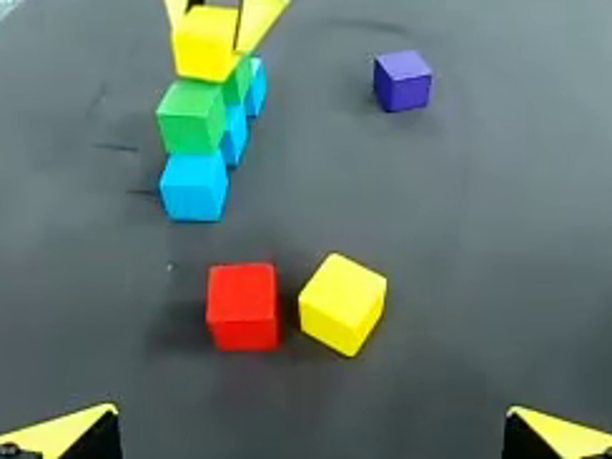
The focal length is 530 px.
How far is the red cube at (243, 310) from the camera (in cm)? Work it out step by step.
Physical size ≈ 4.0 cm
Edges: (243, 264), (243, 349)
Size in the image = 349 - 264 = 85 px
Depth = focal length * physical size / size in the image = 530 * 4.0 / 85 = 24.9 cm
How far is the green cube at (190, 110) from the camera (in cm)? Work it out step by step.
Physical size ≈ 4.0 cm
Edges: (190, 81), (190, 151)
Size in the image = 151 - 81 = 70 px
Depth = focal length * physical size / size in the image = 530 * 4.0 / 70 = 30.3 cm
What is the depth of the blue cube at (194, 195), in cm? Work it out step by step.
Physical size ≈ 3.7 cm
Edges: (194, 154), (194, 219)
Size in the image = 219 - 154 = 65 px
Depth = focal length * physical size / size in the image = 530 * 3.7 / 65 = 30.2 cm
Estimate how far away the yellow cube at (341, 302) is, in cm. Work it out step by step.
Physical size ≈ 4.0 cm
Edges: (319, 340), (363, 267)
Size in the image = sqrt((363 - 319)^2 + (340 - 267)^2) = 85 px
Depth = focal length * physical size / size in the image = 530 * 4.0 / 85 = 24.9 cm
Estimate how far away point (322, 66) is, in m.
0.397
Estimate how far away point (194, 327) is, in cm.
25.8
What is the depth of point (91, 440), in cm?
8.7
